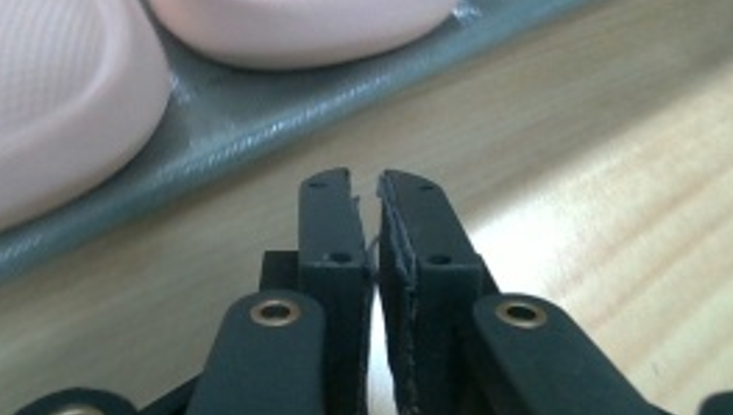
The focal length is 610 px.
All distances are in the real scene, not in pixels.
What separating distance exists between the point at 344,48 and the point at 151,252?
0.069m

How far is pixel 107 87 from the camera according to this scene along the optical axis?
0.126 metres

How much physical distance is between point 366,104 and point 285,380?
0.115 m

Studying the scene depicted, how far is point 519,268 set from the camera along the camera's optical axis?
14.7 cm

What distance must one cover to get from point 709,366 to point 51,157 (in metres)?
0.150

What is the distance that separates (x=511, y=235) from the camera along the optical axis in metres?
0.152

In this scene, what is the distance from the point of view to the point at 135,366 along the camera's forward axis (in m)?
0.121

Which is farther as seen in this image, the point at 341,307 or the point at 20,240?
the point at 20,240

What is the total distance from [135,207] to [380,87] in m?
0.073

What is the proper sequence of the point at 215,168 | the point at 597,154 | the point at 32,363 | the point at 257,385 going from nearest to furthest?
the point at 257,385
the point at 32,363
the point at 215,168
the point at 597,154

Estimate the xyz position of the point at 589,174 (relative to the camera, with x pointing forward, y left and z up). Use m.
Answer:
(0.167, -0.060, 0.009)

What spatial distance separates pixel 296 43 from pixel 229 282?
0.198ft

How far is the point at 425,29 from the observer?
6.61 inches

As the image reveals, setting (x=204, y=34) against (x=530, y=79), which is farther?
(x=530, y=79)

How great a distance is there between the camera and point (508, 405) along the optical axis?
0.205 feet

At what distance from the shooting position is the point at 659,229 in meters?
0.159

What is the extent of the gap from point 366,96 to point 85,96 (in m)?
0.073

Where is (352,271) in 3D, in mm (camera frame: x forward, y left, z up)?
(79, 2, -8)

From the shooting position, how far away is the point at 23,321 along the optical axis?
4.84 inches

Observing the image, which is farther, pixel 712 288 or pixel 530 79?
pixel 530 79

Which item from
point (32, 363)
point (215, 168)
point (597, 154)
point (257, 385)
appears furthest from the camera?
point (597, 154)

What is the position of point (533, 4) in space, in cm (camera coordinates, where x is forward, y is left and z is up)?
(19.6, -5.2, 6.4)

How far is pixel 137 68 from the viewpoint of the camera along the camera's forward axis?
0.437ft
